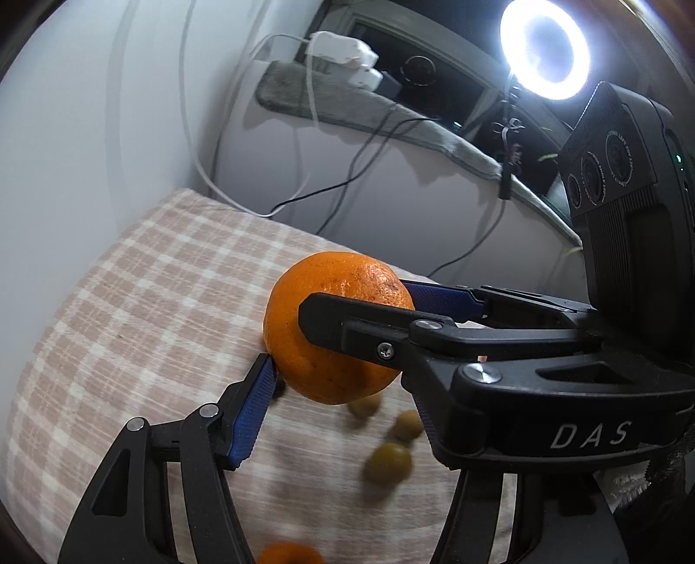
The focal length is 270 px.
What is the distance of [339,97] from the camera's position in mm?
330

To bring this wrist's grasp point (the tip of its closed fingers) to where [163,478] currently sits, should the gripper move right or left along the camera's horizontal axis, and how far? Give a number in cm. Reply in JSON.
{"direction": "left", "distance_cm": 5.4}

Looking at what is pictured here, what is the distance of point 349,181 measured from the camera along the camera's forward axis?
0.434 m

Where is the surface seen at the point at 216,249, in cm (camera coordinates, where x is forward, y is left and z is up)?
(25.8, 13.2, 4.1)

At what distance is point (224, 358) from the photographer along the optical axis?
18.7 centimetres

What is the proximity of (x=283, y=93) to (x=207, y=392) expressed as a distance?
15.90 inches

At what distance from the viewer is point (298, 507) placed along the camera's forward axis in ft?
0.421

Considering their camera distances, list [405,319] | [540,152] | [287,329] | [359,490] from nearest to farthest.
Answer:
[405,319] → [287,329] → [359,490] → [540,152]

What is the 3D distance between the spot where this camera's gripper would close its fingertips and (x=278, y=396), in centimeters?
8.4

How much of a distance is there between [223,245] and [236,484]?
230 millimetres

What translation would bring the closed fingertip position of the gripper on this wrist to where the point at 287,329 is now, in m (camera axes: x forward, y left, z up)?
(-0.026, 0.022, 0.018)

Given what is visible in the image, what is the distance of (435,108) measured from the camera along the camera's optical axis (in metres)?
0.583

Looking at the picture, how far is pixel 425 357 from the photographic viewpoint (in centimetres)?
5.6

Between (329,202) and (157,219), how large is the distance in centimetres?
29.9

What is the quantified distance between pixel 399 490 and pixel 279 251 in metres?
0.263

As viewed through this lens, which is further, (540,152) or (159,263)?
(540,152)

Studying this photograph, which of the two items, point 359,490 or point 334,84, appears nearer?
point 359,490

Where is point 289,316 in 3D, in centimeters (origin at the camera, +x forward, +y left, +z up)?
(10.6, 2.1, -1.1)

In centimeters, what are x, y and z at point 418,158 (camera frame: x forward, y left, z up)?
(39.6, -12.8, 21.8)

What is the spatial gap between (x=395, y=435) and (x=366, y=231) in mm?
386

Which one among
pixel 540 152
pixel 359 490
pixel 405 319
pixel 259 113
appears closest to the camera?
pixel 405 319

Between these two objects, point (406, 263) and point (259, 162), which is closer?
point (259, 162)

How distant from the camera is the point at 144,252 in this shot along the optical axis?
213 mm

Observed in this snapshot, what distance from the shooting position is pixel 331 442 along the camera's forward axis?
172mm

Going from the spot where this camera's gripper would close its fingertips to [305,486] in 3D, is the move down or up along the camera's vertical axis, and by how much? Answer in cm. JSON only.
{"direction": "down", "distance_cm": 9.7}

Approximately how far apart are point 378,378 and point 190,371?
0.143 m

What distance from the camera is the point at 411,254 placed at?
1.735 feet
